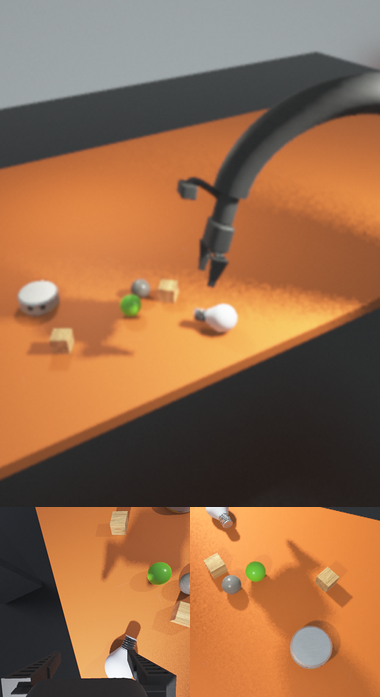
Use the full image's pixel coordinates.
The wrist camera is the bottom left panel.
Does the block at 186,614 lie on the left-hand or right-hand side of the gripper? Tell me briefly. Right!
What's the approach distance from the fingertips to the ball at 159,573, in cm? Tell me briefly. Close to 11.4 centimetres.
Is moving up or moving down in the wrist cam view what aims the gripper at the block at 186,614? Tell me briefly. Up from the camera's view.
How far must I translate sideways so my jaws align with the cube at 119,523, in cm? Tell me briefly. Just about 4.9 centimetres to the right.
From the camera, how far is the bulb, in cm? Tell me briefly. The camera is 22.7 centimetres from the bulb.
